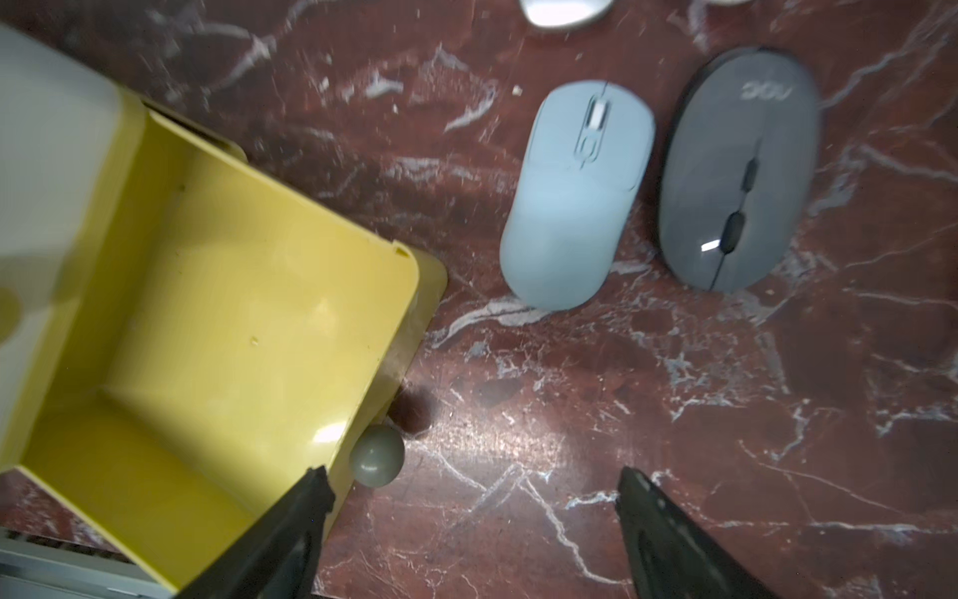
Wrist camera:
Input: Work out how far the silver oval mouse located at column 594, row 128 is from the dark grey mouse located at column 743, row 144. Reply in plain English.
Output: Around 6.4 centimeters.
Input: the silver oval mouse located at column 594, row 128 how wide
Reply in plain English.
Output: Probably around 5.4 centimeters.
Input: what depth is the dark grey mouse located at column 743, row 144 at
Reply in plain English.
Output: Depth: 14.7 centimeters.
